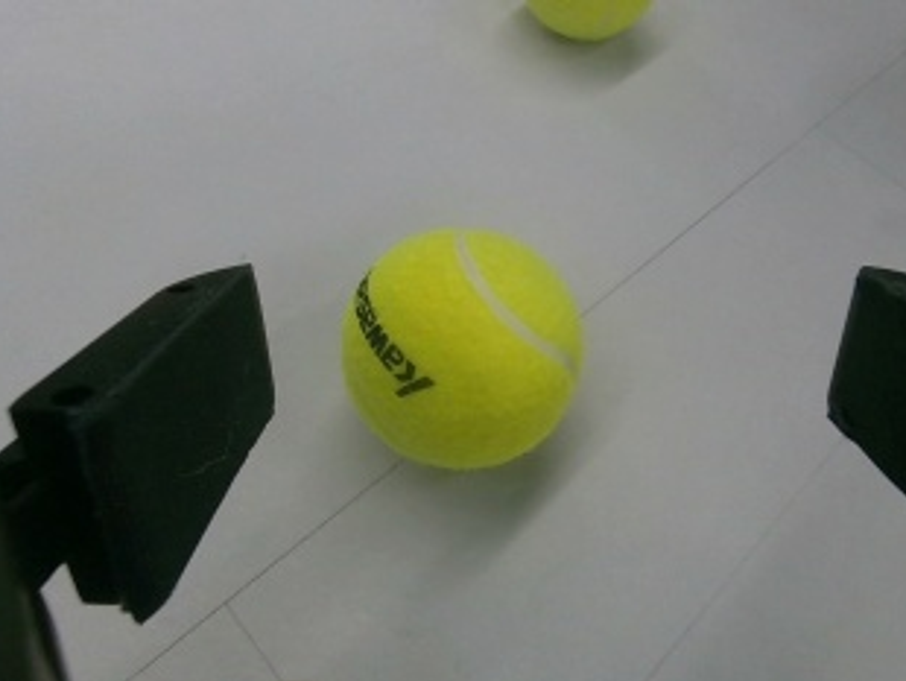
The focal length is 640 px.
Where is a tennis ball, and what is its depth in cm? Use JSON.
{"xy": [463, 320], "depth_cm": 15.1}
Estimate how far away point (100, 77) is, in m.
0.265
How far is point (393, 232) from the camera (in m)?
0.239
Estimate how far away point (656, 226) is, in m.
0.256
